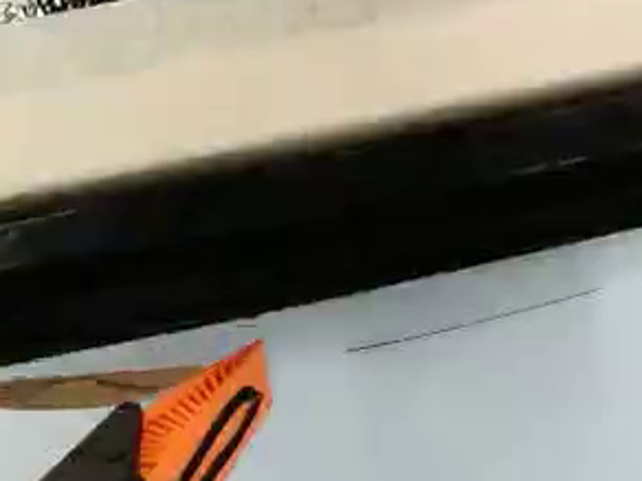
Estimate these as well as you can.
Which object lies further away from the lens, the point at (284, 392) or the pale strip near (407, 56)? the point at (284, 392)
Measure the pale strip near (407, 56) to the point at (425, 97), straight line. 0.014 m
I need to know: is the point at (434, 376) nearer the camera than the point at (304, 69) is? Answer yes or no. no
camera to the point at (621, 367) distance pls 0.814 m
